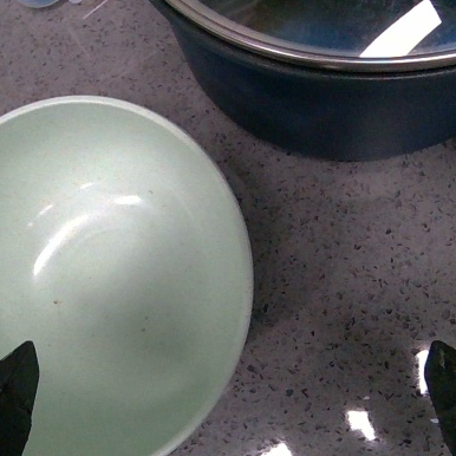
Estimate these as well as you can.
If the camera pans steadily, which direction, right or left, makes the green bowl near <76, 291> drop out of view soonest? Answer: right
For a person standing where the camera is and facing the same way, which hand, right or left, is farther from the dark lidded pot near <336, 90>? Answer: left
